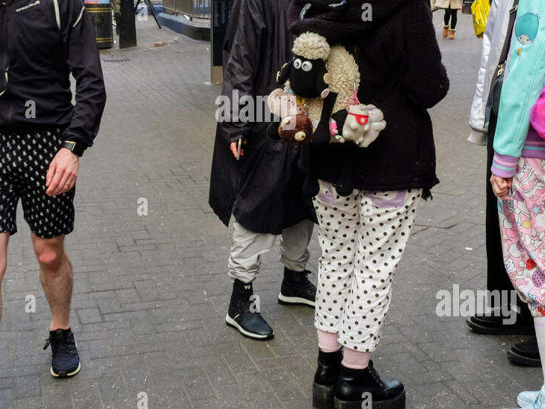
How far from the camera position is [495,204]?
465cm

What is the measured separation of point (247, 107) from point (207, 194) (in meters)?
3.30

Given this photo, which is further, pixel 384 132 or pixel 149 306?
pixel 149 306

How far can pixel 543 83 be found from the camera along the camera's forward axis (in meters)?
3.39

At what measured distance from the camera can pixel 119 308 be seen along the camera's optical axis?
5039 millimetres

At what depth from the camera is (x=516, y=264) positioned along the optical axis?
3.66 metres

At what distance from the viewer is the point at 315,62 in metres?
3.48

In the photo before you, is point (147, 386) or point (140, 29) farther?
point (140, 29)

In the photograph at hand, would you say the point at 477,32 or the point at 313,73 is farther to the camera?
the point at 477,32

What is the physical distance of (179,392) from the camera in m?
4.08

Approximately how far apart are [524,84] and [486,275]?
87.7 inches

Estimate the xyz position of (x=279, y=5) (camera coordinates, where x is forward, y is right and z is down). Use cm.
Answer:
(433, 3, -92)

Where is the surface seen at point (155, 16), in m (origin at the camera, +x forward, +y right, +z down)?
(21.60, -2.70, -4.34)

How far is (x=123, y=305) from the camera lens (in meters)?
5.08

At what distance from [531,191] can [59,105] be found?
1.92 metres

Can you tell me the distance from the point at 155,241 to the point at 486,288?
85.5 inches

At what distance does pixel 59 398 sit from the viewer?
13.2 feet

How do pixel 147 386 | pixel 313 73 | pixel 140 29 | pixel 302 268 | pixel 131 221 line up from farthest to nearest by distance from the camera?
pixel 140 29 → pixel 131 221 → pixel 302 268 → pixel 147 386 → pixel 313 73

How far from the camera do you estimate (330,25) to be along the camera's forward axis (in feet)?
11.1

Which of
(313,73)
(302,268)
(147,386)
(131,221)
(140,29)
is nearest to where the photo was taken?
(313,73)

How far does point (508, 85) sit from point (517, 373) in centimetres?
150

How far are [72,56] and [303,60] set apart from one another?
1.02m

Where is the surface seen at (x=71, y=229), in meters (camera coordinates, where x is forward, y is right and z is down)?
(4.08, -0.87, 0.11)
